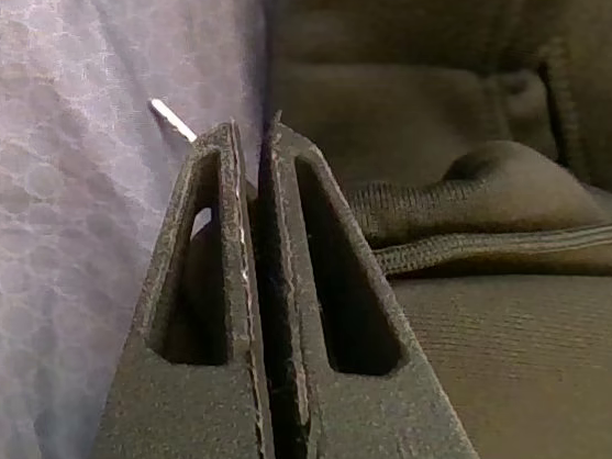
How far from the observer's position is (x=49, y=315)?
0.15 metres

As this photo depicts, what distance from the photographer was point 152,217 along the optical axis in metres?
0.17

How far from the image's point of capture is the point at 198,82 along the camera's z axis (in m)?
0.18

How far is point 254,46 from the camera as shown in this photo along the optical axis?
0.19 metres
